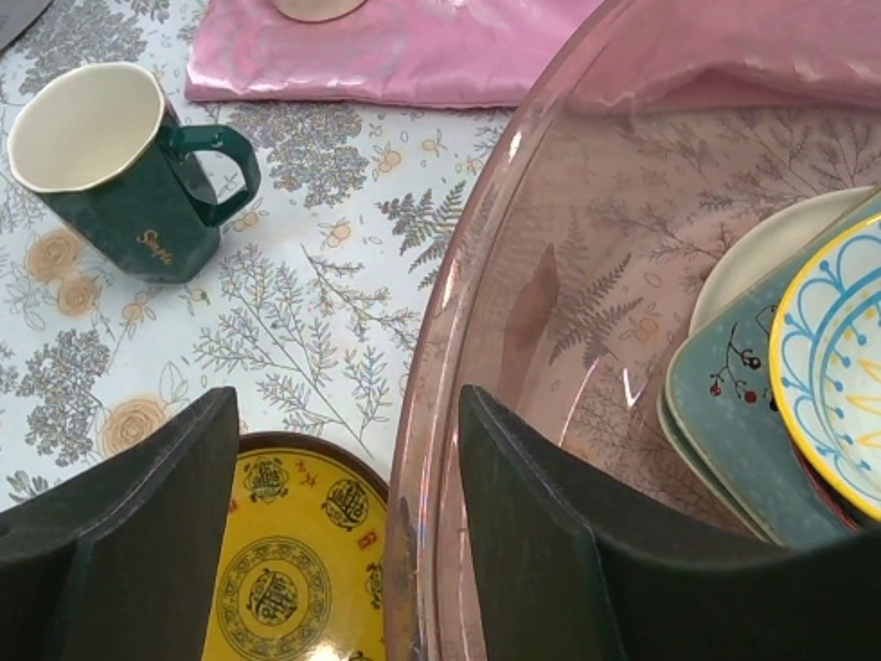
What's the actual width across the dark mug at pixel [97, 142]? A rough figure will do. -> 8 cm
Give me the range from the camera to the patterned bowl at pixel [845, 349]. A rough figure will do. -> 24 cm
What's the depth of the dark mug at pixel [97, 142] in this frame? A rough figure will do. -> 35 cm
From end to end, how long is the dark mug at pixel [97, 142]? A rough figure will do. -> 11 cm
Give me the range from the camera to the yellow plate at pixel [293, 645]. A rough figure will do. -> 31 cm
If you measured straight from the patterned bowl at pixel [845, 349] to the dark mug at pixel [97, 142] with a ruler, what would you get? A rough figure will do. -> 33 cm
